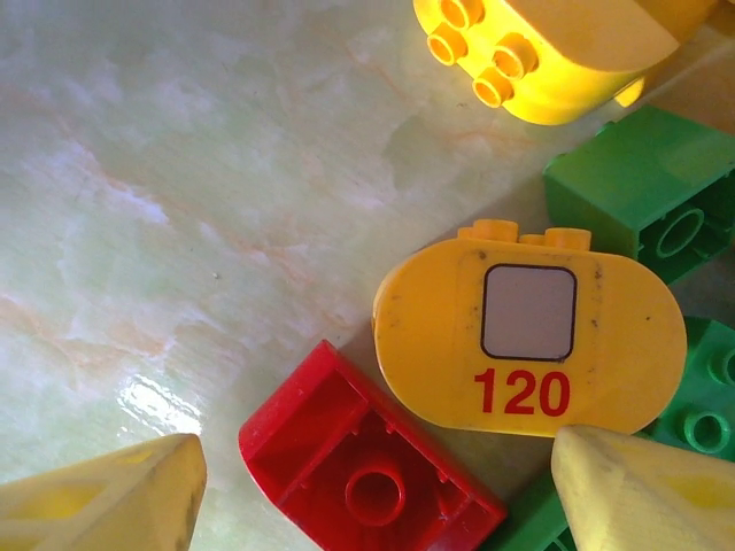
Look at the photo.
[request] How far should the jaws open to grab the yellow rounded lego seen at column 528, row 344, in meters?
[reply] 0.042
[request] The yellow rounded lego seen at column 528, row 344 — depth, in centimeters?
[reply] 8.9
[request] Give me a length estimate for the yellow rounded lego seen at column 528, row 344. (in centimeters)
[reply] 6.3
